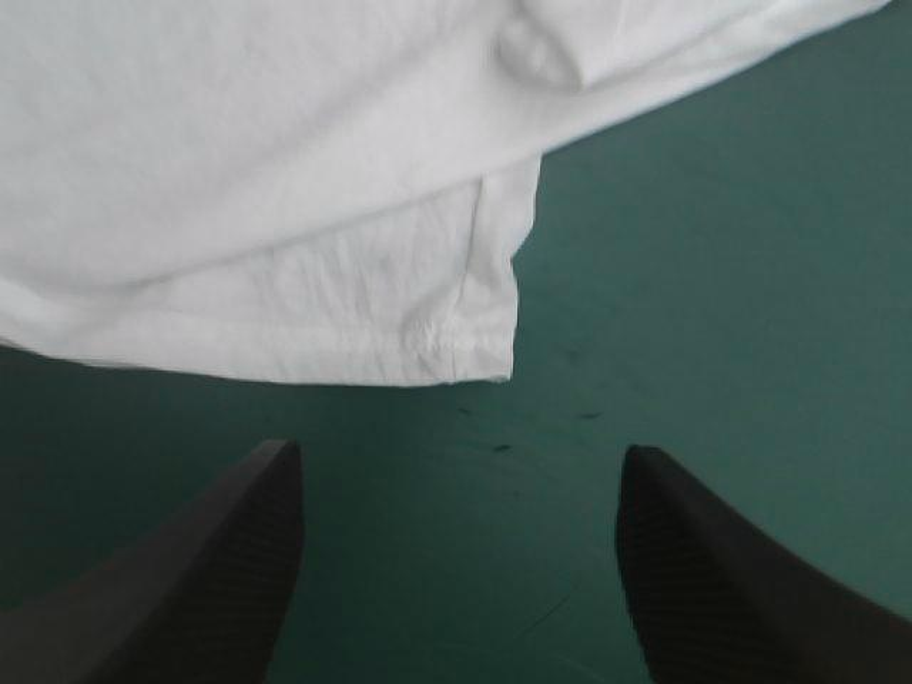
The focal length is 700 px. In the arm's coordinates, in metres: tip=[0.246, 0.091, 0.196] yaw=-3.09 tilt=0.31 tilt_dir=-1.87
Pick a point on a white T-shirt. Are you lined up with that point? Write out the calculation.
White T-shirt: pixel (280, 191)
Going straight down, the gripper lands at: (421, 382)
Error right in the image ~ -0.046 m
Error up in the image ~ 0.060 m
Image right, in the arm's axes = (cos(yaw), sin(yaw)) = (cos(-3.09), sin(-3.09)) = (-0.999, -0.052)
Image up, in the arm's axes = (-sin(yaw), cos(yaw)) = (0.052, -0.999)
Move = error right * image right + error up * image up = -0.046 * (-0.999, -0.052) + 0.060 * (0.052, -0.999) = (0.049, -0.058) m
New position = tip + move = (0.246, 0.091) + (0.049, -0.058) = (0.295, 0.033) m
Length of the move = sqrt(0.049**2 + (-0.058)**2) = 0.076 m
Lined up (within 0.02 m)? 0.076 >= 0.02, so no
